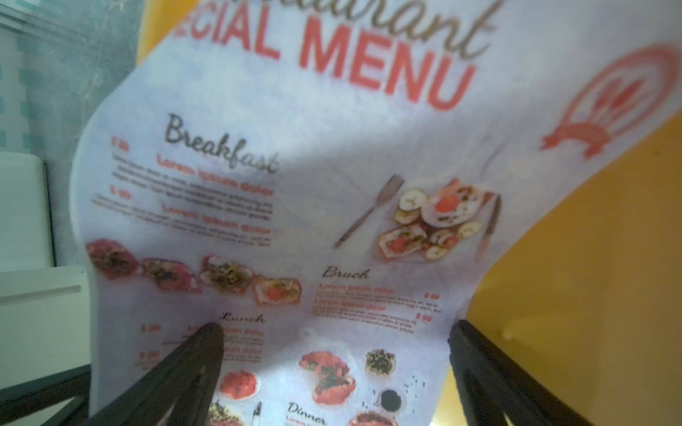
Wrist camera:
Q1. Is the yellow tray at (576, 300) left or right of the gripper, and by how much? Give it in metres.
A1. 0.080 right

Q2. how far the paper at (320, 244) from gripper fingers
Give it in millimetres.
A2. 37

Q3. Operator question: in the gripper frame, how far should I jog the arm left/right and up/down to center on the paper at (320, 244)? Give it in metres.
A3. 0.007 left, 0.029 up

